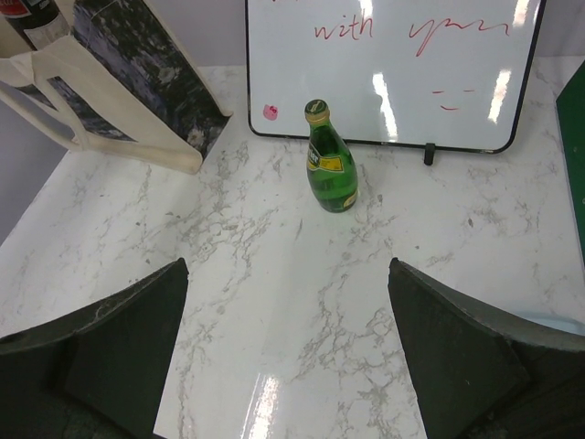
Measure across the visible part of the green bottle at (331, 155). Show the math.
True span ≈ 5.5 cm
Edge pixels: (308, 156), (350, 155)
Span in the image = √((350 − 308)² + (156 − 155)²) = 42 px
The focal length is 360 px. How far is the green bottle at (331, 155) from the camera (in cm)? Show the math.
Depth = focal length × true span ÷ span in the image = 360 × 5.5 ÷ 42 = 47.1 cm
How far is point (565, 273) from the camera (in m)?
0.425
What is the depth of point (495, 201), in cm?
49.2
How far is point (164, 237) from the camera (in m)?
0.602
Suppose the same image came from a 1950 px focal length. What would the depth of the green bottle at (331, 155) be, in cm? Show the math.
Depth = focal length × true span ÷ span in the image = 1950 × 5.5 ÷ 42 = 255.4 cm
